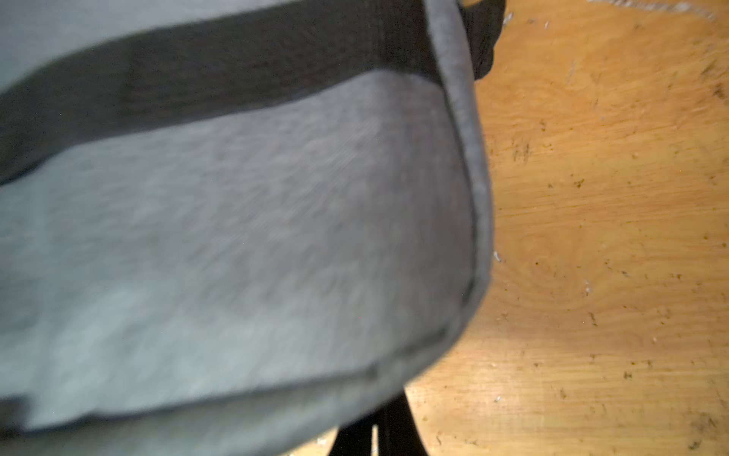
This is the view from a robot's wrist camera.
3D dist the point at <594, 146> to the point at <624, 108>:
2.7cm.
camera-to-point at <624, 108> distance:
14.9cm.
est. distance the point at <606, 80> to the point at <615, 82>:
0.5cm.
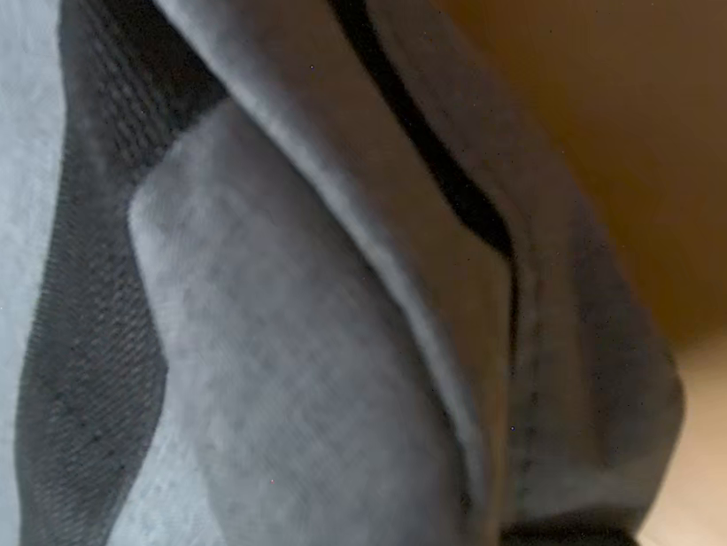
3D dist the point at <546, 19> to the point at <119, 91>:
9.1cm.
camera-to-point at <16, 186> distance:
11.0cm.
est. distance the point at <16, 186> to the point at <711, 63>:
13.1cm.
